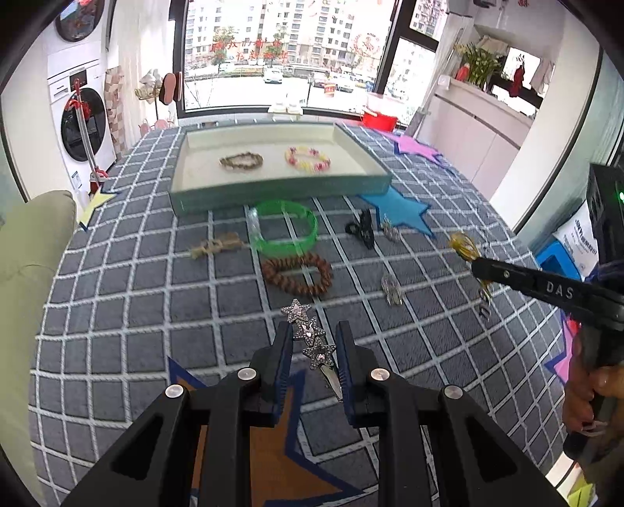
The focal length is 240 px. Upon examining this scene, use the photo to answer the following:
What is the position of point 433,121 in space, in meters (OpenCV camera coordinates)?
(1.069, -1.312, 1.685)

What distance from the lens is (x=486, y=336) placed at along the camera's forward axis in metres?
0.205

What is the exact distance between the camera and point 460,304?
8.94 inches

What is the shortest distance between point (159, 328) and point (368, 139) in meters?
0.524

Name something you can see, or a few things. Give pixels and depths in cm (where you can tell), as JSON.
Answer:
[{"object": "pale sofa cushion", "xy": [31, 273]}, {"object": "green bangle", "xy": [283, 230]}, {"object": "brown coil tie", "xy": [298, 273]}, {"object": "yellow tie", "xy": [462, 244]}, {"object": "teal tray", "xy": [281, 191], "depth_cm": 26.8}, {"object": "beige knot", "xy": [218, 246], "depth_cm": 22.2}]

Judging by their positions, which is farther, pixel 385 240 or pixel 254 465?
pixel 385 240

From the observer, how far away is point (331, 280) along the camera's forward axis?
21.9 centimetres

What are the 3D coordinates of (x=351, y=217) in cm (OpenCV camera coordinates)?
(4.5, -6.0, 28.4)

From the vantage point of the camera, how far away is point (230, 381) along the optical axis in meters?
0.068

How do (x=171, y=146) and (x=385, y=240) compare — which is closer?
(x=385, y=240)

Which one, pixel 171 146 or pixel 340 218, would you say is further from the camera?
pixel 171 146

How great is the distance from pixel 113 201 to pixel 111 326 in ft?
0.669

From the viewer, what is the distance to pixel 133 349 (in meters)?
0.144

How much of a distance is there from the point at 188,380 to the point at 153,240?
155 mm

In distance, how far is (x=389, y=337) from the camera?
191 mm

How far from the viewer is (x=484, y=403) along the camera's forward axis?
15.7cm

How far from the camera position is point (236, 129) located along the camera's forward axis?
14.13 inches

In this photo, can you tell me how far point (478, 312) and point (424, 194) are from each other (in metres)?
0.223
